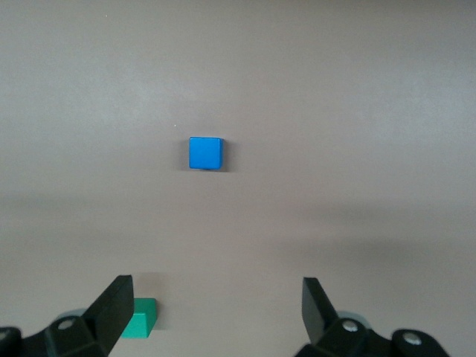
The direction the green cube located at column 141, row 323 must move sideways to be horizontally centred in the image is right.
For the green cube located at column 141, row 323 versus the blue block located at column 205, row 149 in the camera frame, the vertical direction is down.
